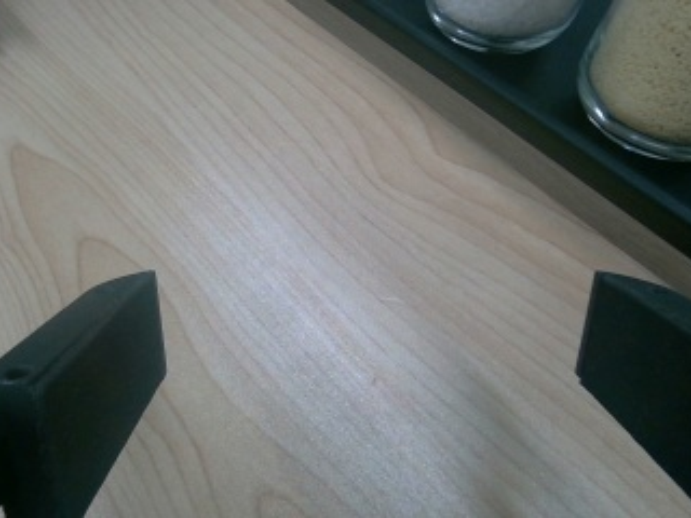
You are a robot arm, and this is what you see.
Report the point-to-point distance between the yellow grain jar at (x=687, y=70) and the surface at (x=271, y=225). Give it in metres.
Roughly 0.116m.

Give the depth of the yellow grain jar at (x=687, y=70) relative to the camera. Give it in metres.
Roughly 0.119m.

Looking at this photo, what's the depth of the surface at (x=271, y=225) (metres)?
Roughly 0.141m.

